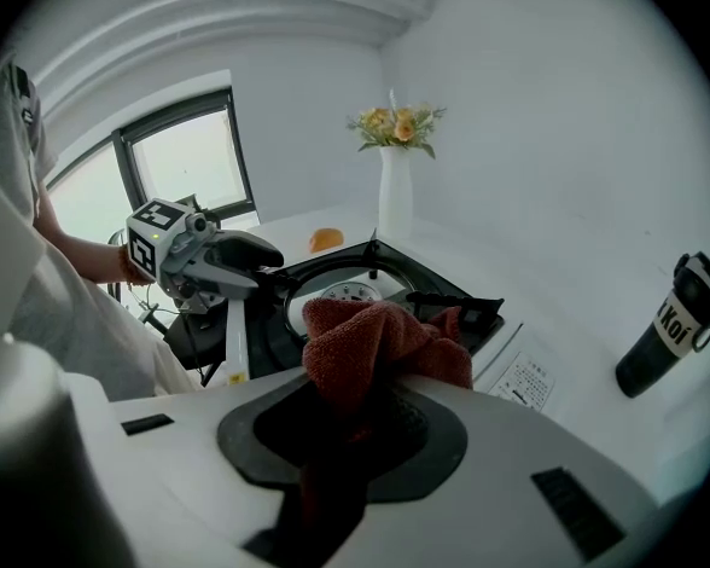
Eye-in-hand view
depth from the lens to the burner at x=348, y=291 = 20.4 centimeters
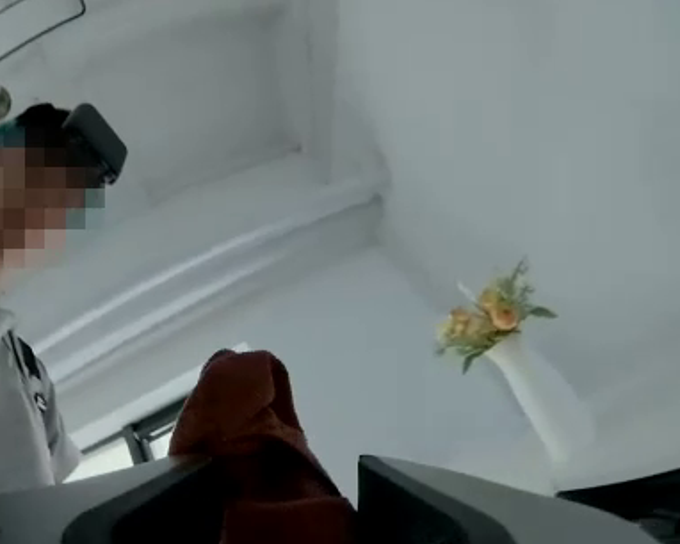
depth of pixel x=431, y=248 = 138.2 centimeters
